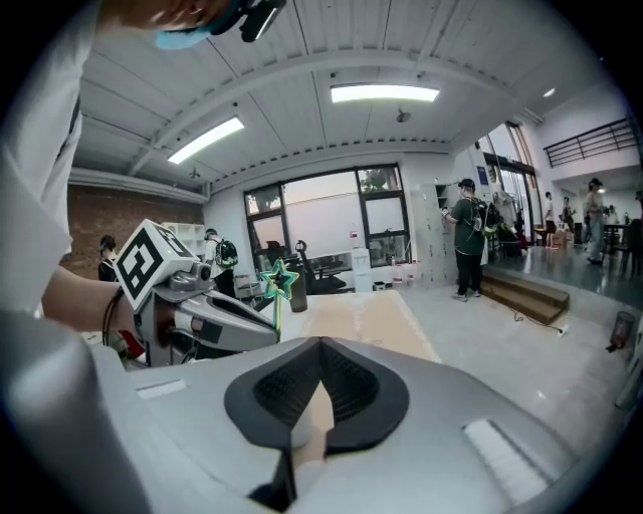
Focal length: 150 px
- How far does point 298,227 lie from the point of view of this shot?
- 3158 millimeters
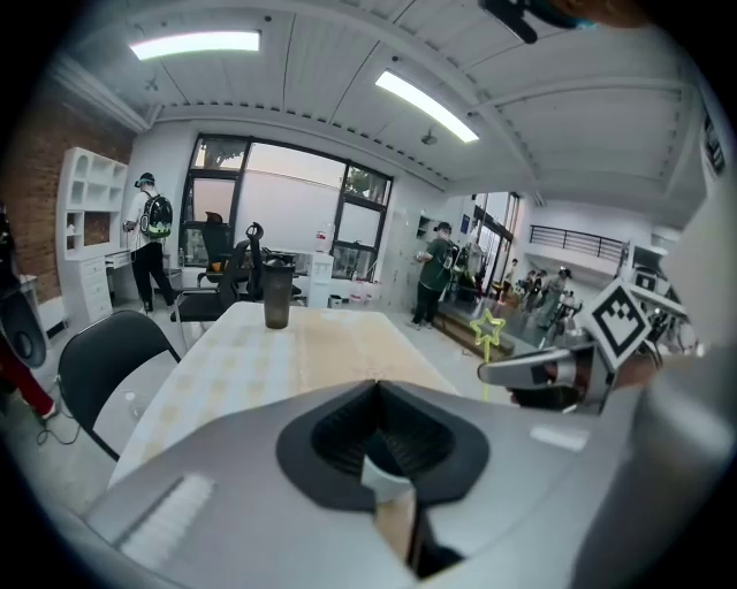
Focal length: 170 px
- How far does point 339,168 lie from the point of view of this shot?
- 2534 millimeters
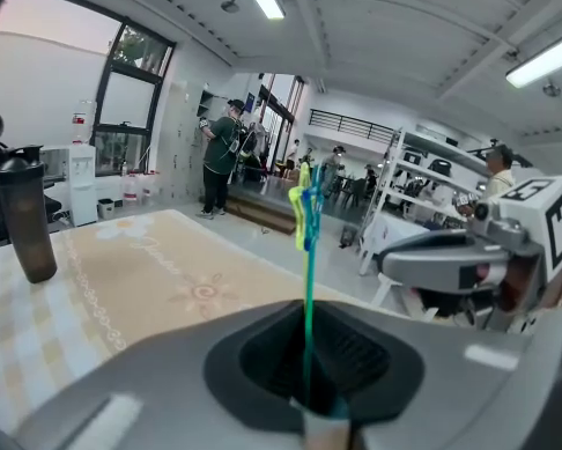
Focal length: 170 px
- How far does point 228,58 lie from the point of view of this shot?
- 2363 millimeters
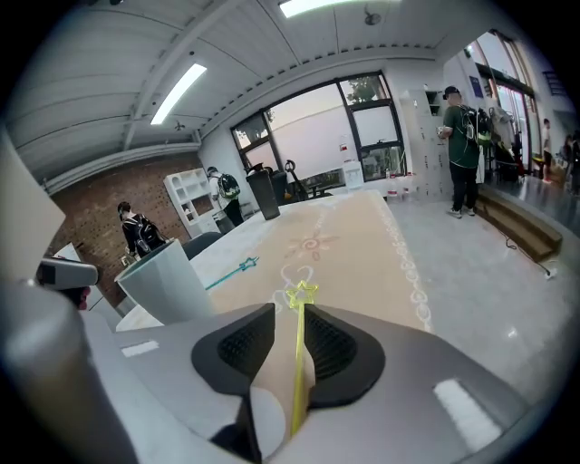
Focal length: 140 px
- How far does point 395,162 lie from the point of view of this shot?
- 2096 millimeters
